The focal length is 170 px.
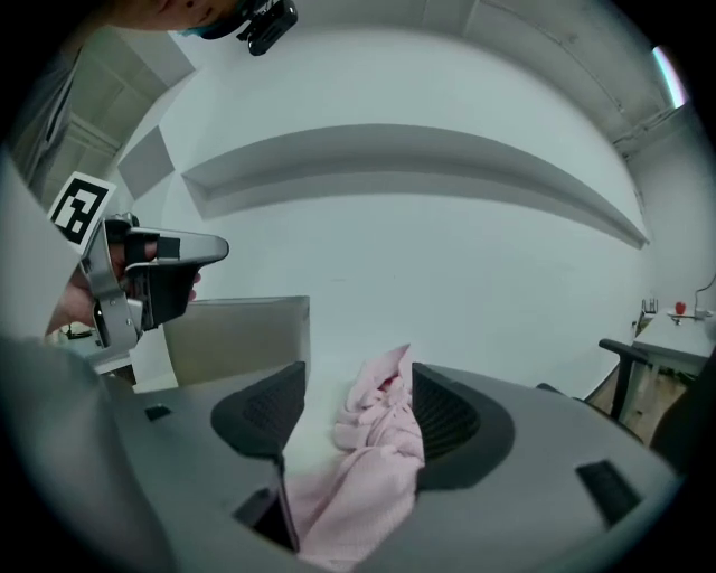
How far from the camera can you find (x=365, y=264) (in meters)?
0.52

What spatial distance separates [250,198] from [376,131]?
0.50m

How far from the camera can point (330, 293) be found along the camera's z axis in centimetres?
51.8

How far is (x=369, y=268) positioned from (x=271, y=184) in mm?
481

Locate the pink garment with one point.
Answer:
[370, 448]

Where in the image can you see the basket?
(239, 336)

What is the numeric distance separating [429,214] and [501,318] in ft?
1.50

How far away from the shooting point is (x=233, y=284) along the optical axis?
1.742 feet

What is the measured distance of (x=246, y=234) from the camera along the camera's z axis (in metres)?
0.53

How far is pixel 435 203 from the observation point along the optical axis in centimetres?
51.3

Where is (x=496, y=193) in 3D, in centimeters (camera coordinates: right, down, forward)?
(54.8, -36.4, 50.4)

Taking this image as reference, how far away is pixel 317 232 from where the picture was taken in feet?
1.72

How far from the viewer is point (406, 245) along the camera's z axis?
1.684 ft

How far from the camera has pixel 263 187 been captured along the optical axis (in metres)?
0.53

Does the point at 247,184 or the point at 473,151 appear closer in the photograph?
the point at 473,151

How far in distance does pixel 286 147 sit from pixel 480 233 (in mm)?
709

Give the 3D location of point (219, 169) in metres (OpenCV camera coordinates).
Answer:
(-0.501, -0.424, 0.442)
